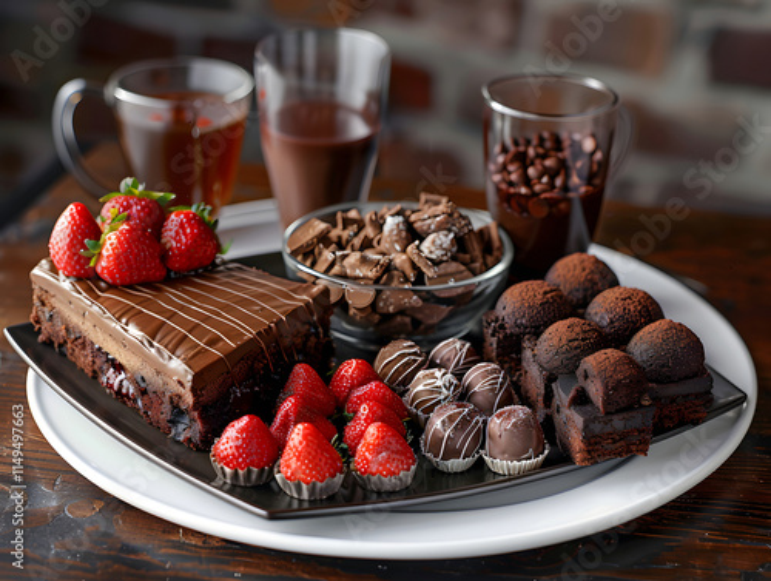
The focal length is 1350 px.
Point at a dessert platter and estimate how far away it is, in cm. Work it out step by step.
Pixel: (432, 486)
Edge pixels: (31, 381), (740, 430)
Size in the image = sqrt((740 - 31)^2 + (430 - 381)^2) = 711 px
Physical size: about 34.6 cm
Distance from the camera = focal length * physical size / size in the image = 1350 * 34.6 / 711 = 65.7 cm
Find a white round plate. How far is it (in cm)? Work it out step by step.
Pixel: (441, 518)
Edge pixels: (84, 475), (744, 432)
Size in the image = sqrt((744 - 84)^2 + (475 - 432)^2) = 661 px
Physical size: about 30.8 cm
Distance from the camera = focal length * physical size / size in the image = 1350 * 30.8 / 661 = 62.9 cm
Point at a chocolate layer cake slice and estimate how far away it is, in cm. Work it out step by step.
Pixel: (185, 342)
Edge pixels: (34, 324), (330, 352)
Size in the image = sqrt((330 - 34)^2 + (352 - 324)^2) = 297 px
Physical size: about 15.1 cm
Distance from the camera = focal length * physical size / size in the image = 1350 * 15.1 / 297 = 68.6 cm
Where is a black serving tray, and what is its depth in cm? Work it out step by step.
Pixel: (270, 493)
Edge pixels: (17, 352), (733, 407)
Size in the image = sqrt((733 - 17)^2 + (407 - 352)^2) = 718 px
Physical size: about 34.4 cm
Distance from the camera = focal length * physical size / size in the image = 1350 * 34.4 / 718 = 64.7 cm
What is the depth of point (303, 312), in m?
0.70
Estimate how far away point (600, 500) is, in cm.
63.0
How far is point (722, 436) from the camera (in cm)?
67.6
